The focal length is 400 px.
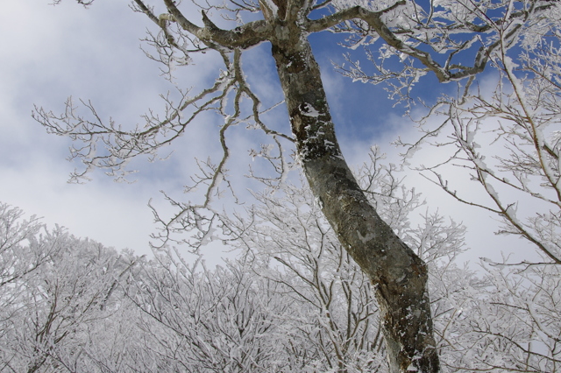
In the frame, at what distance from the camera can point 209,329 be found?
6.08m

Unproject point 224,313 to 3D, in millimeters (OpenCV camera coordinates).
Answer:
(-805, 1992, 6337)

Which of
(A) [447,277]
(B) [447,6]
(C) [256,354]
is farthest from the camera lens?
(A) [447,277]

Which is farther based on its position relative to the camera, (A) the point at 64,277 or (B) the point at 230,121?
(A) the point at 64,277

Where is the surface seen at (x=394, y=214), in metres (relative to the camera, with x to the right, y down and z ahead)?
(2.03, 0.50, 6.68)

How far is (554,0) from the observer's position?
9.24 feet

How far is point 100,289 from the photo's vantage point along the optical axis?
10.7 m

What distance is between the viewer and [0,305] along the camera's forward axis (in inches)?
354

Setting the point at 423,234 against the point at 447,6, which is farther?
the point at 423,234

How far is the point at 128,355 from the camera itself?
7.06 metres

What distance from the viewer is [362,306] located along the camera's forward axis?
18.1 feet

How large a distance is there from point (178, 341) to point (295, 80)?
5.09 meters

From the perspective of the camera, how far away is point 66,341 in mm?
8837

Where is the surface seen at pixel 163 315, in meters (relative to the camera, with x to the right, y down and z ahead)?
(-1.72, 1.99, 6.40)

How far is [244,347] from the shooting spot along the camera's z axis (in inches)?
233

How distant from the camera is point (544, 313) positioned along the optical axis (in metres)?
2.08

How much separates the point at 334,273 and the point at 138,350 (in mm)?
3572

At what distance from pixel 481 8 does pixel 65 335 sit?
977cm

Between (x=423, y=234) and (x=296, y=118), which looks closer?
(x=296, y=118)

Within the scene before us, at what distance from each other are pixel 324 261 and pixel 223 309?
175 cm

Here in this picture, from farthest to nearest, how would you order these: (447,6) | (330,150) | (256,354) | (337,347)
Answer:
1. (256,354)
2. (337,347)
3. (447,6)
4. (330,150)

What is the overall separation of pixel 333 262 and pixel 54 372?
20.0 ft

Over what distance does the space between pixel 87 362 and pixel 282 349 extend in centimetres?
393
